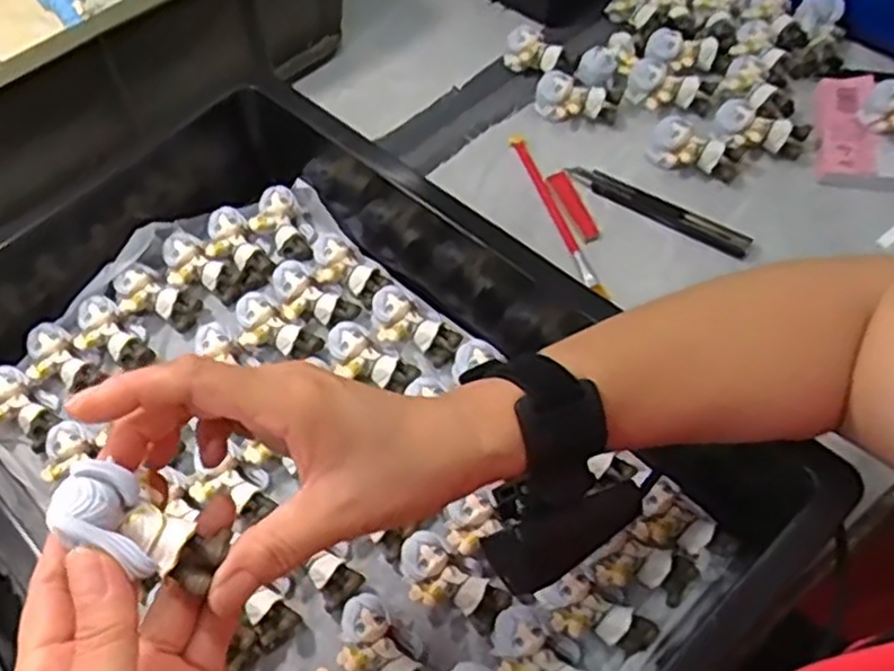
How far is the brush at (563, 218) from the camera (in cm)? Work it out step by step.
Opposite edges: (518, 137), (604, 298)
Real span parallel to the image plane ≈ 13.8 cm
Apparent span = √((604 − 518)² + (298 − 137)²) = 183 px
Focal length ≈ 770 px
Distance from the camera = focal length × real span / apparent span = 770 × 13.8 / 183 = 58.1 cm
